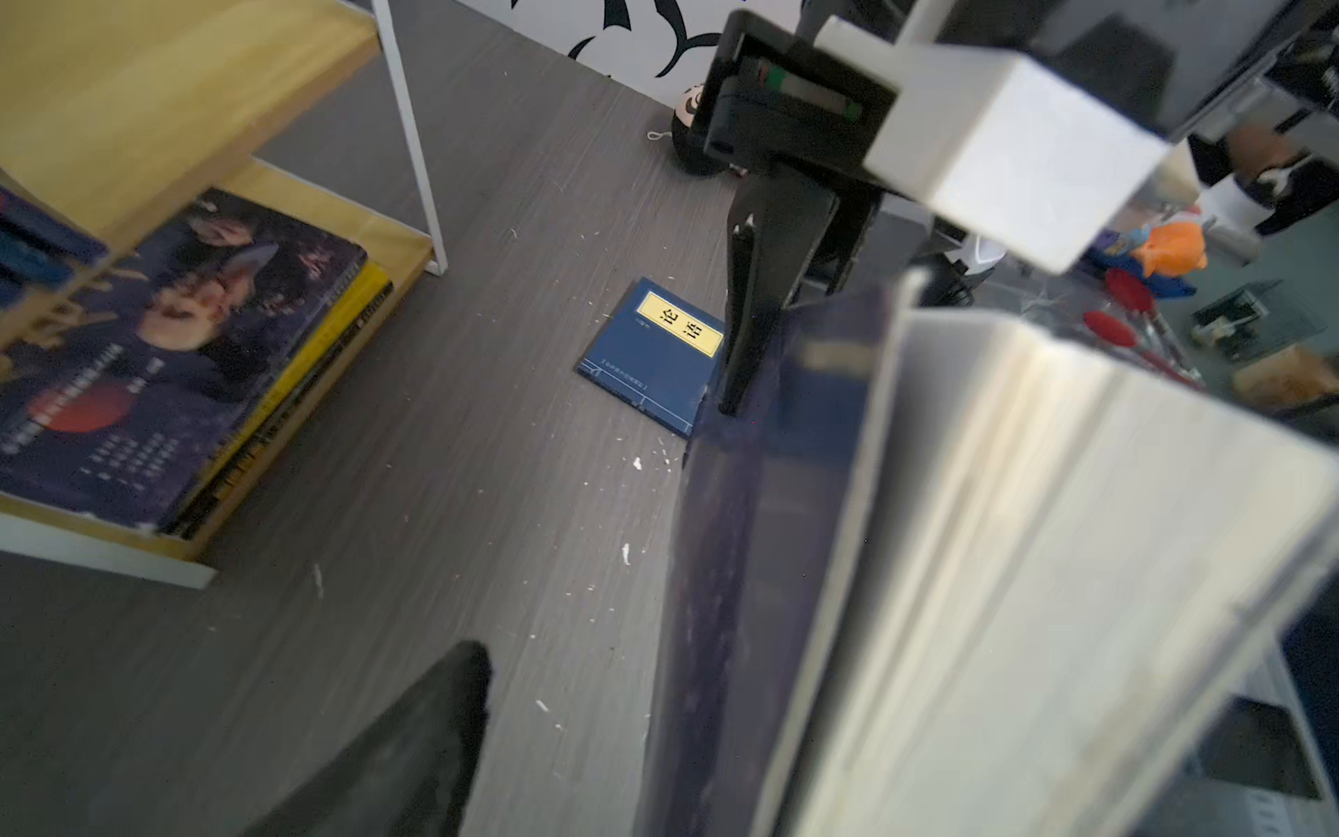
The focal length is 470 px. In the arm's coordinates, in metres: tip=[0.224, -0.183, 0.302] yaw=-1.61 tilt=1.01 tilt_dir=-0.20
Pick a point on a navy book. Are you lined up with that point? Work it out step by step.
Navy book: pixel (653, 356)
Spot straight below the gripper: (585, 686)
Error right in the image ≈ 0.039 m
Error up in the image ≈ 0.268 m
Image right, in the arm's axes = (cos(yaw), sin(yaw)) = (cos(-1.61), sin(-1.61)) = (-0.039, -0.999)
Image up, in the arm's axes = (-sin(yaw), cos(yaw)) = (0.999, -0.039)
Move = error right × image right + error up × image up = 0.039 × (-0.039, -0.999) + 0.268 × (0.999, -0.039) = (0.266, -0.049) m
Goal = tip + move = (0.224, -0.183) + (0.266, -0.049) = (0.490, -0.232) m
Distance to move = √(0.266² + (-0.049)²) = 0.270 m
Lined up (within 0.02 m)? 0.270 ≥ 0.02, so no
